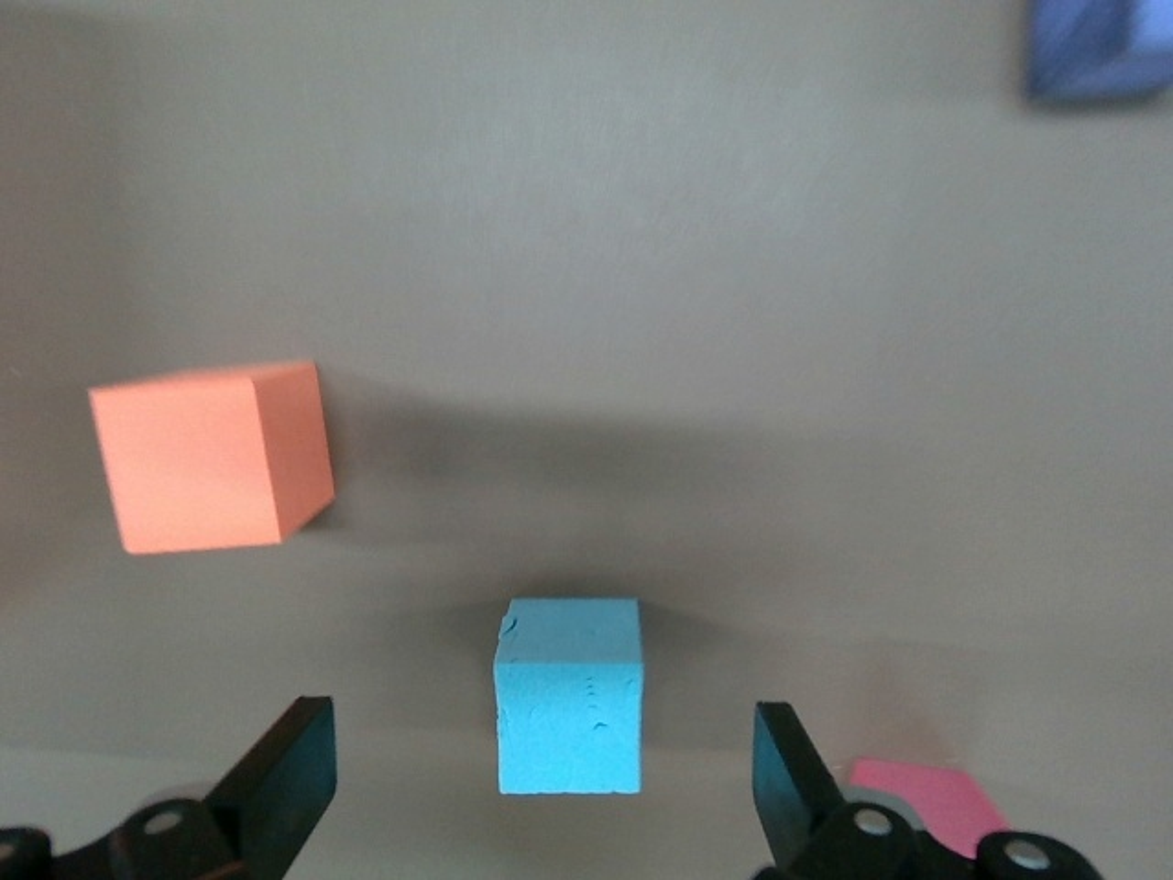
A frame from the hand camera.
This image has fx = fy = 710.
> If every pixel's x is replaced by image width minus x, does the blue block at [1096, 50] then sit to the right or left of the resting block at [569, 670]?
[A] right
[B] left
B
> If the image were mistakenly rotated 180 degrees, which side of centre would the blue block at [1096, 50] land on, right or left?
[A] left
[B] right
A
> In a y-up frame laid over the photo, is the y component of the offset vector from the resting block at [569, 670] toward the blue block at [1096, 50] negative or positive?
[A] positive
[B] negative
A
